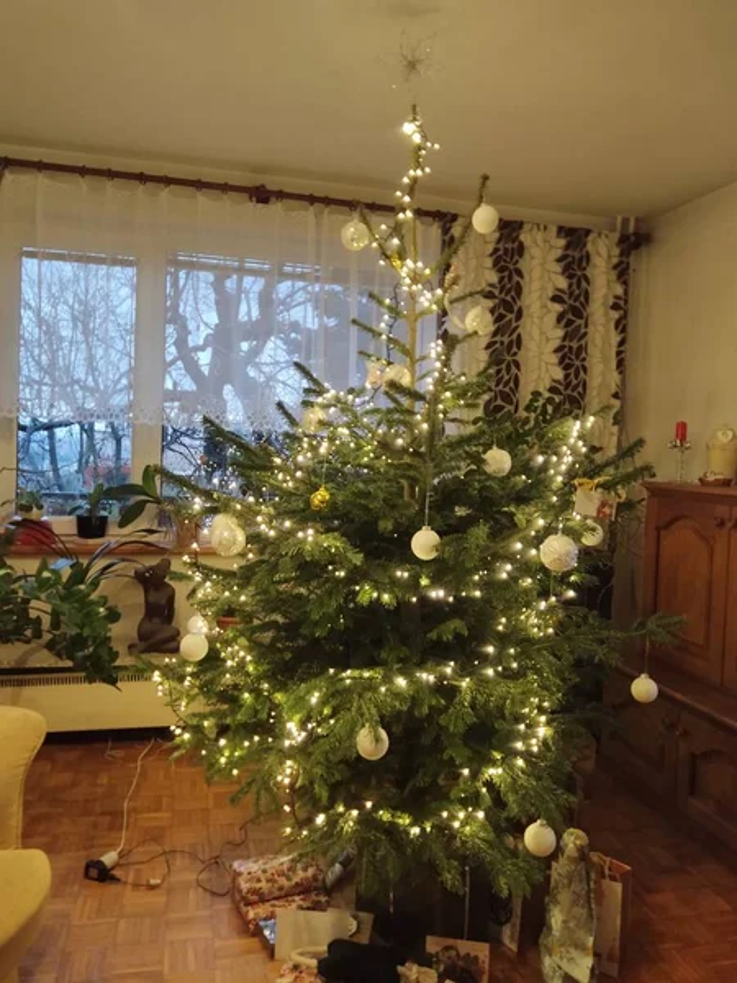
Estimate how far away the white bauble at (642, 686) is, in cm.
199.4
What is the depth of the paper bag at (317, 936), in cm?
187.9
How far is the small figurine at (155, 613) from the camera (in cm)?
307.8
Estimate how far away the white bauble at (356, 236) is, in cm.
184.5
